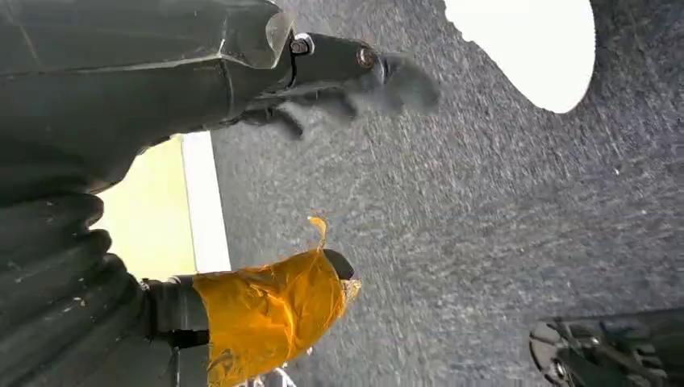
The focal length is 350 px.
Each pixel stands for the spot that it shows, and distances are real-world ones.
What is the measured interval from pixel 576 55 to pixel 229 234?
45.25 inches

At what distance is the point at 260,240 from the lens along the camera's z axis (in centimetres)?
109.7

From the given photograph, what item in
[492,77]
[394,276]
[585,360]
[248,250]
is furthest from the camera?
[248,250]

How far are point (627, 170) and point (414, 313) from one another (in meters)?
0.423

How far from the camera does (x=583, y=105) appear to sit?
0.468 meters

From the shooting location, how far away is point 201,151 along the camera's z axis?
135.5 cm

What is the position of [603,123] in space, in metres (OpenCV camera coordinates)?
(0.338, -0.095, 0.452)

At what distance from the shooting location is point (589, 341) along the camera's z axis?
0.446 m

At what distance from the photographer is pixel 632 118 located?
0.432 metres

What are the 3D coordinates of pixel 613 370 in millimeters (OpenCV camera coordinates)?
(318, 210, 410)

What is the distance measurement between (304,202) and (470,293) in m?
0.494

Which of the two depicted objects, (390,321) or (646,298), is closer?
(646,298)

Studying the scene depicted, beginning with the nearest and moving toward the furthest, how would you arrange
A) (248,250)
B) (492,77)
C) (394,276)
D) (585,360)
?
(585,360) < (492,77) < (394,276) < (248,250)

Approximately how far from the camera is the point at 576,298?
0.479 meters

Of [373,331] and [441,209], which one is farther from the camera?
[373,331]

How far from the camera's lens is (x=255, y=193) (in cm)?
111.3

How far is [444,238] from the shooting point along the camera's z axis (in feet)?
2.062

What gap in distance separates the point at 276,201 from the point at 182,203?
477mm

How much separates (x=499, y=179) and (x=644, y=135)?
18.6 cm

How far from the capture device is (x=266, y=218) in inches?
42.03

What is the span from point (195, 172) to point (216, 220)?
201mm

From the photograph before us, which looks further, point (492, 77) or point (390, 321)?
point (390, 321)

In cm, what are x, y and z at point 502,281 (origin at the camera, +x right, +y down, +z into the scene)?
(24.8, 13.9, 55.3)
